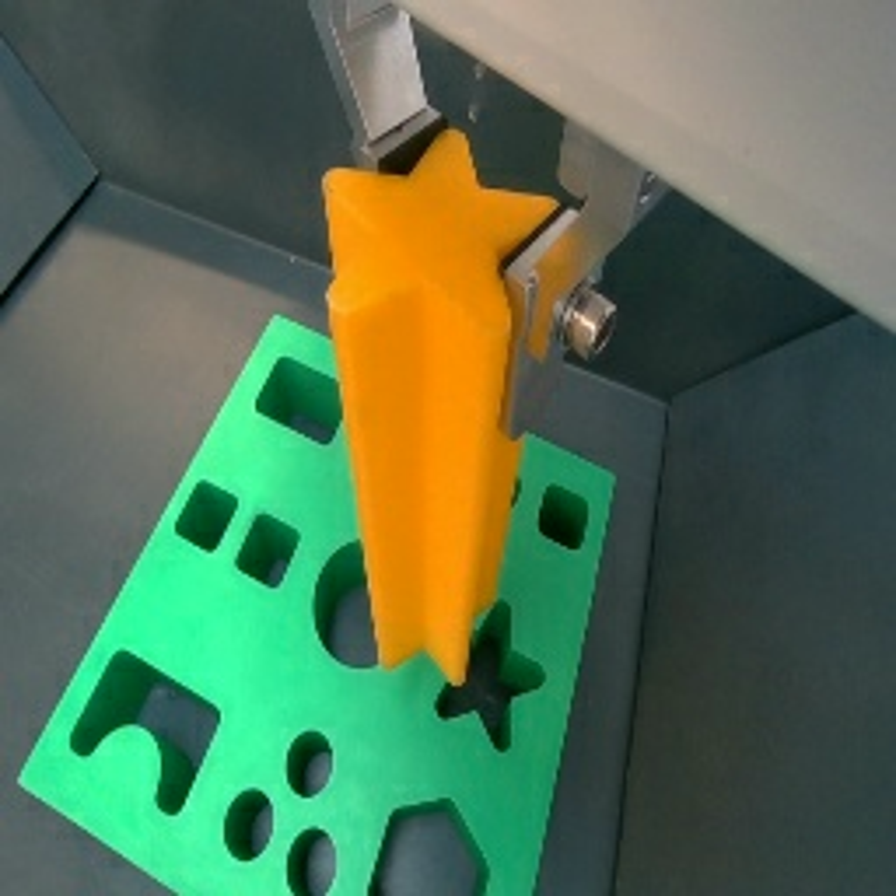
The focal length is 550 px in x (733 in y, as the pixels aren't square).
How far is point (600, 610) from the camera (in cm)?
34.1
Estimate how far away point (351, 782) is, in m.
0.252
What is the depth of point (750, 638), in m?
0.285
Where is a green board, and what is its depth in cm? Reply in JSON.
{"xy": [225, 729], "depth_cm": 25.8}
